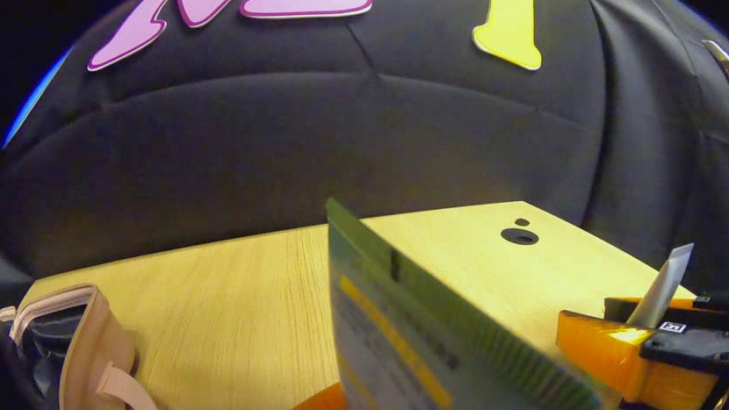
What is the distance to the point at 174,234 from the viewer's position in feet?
1.090

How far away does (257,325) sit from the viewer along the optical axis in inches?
8.34

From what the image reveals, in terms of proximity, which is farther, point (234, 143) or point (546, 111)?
point (546, 111)

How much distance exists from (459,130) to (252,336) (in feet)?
1.243

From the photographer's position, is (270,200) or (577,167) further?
(577,167)

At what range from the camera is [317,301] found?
24.3cm

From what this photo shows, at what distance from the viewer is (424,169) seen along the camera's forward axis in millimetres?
400

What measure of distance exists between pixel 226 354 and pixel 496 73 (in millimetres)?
495

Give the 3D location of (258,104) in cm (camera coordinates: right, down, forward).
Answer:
(-12.3, -13.4, 29.1)

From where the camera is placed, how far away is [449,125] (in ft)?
1.224

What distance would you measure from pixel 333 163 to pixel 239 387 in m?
0.294

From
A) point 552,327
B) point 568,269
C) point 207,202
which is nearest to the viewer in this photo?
point 552,327

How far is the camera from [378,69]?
310 millimetres

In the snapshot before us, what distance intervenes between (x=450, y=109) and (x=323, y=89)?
0.558 feet

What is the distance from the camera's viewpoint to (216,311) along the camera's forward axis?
0.229 metres

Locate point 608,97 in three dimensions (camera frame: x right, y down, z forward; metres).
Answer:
(0.546, -0.340, 0.442)

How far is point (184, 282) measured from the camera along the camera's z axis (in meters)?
0.275

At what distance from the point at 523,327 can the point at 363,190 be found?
0.278 m

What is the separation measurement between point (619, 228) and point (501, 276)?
51.7 centimetres

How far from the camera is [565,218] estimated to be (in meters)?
0.529

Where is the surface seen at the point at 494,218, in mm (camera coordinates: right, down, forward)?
(200, 18, 409)

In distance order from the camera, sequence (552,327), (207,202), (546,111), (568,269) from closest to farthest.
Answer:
(552,327), (568,269), (207,202), (546,111)

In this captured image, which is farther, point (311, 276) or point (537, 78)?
point (537, 78)
